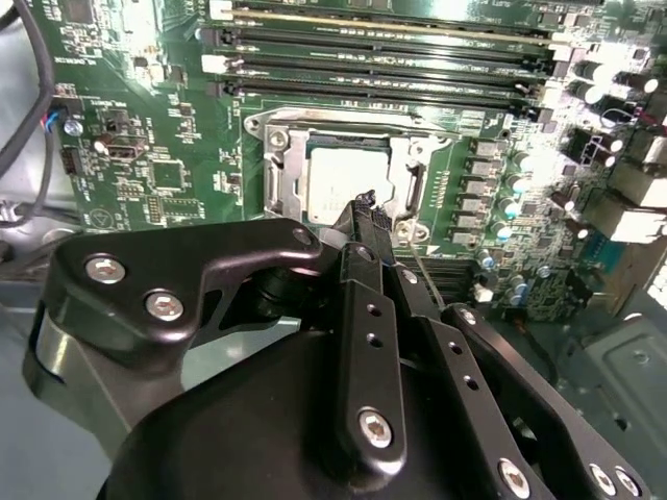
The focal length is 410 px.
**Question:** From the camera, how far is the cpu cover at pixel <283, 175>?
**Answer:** approximately 20.8 cm

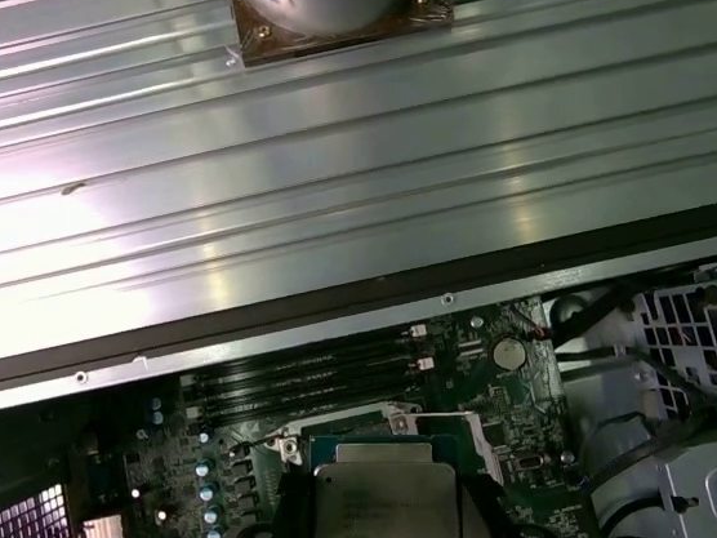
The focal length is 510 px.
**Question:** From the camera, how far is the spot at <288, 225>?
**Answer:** approximately 37.3 cm

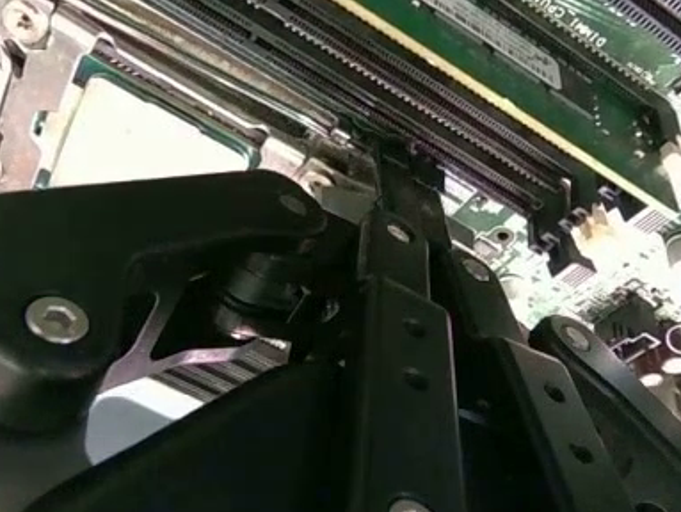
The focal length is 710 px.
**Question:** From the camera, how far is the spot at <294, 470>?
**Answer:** approximately 7.5 cm

